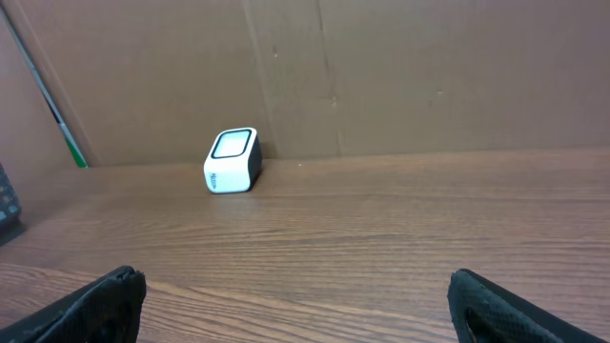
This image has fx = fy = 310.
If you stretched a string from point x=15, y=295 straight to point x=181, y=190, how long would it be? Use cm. 30 cm
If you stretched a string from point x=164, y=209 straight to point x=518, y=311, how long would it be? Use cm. 60 cm
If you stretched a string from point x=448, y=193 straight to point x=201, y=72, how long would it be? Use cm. 55 cm
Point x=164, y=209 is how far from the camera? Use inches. 23 in
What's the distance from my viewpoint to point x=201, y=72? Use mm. 678 mm
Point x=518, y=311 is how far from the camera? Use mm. 67 mm
